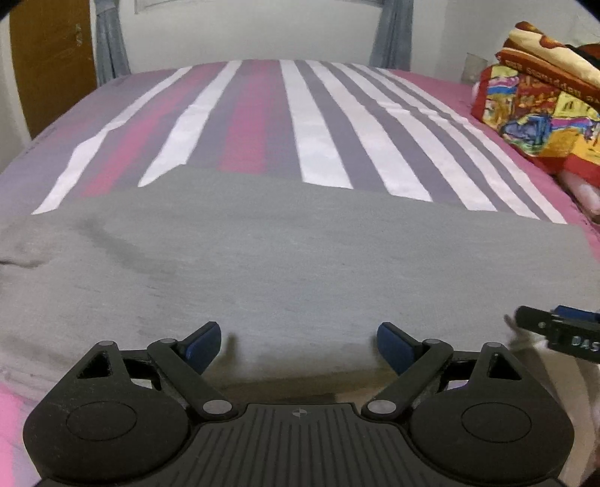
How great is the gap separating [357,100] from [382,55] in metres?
1.411

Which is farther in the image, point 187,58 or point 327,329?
point 187,58

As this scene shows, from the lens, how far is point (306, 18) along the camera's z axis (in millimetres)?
1310

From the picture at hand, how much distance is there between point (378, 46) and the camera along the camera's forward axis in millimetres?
1456

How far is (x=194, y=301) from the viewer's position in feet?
0.647

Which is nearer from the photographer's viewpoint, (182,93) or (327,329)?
(327,329)

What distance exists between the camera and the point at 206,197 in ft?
0.901

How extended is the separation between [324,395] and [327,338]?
0.136 ft

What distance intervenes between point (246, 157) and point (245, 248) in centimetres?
16.9

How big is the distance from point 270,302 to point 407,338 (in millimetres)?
115

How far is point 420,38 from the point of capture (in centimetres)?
139.4

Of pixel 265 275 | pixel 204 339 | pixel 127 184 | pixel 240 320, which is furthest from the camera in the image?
pixel 127 184

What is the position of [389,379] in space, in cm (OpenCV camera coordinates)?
(6.0, 8.2, 16.8)

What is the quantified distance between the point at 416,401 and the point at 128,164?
43.3cm

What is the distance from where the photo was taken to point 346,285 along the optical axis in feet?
0.715

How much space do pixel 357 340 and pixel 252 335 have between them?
0.073 metres

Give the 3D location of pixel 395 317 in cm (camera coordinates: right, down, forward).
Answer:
(7.1, 4.5, 20.0)

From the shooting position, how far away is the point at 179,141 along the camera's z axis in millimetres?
382

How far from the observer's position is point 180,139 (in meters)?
0.386

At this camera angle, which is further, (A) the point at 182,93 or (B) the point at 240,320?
(A) the point at 182,93

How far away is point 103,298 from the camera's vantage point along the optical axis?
0.190 metres

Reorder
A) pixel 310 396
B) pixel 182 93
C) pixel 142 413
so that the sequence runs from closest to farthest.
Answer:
pixel 142 413
pixel 310 396
pixel 182 93

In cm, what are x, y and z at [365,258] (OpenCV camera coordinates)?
(5.6, 0.0, 23.8)
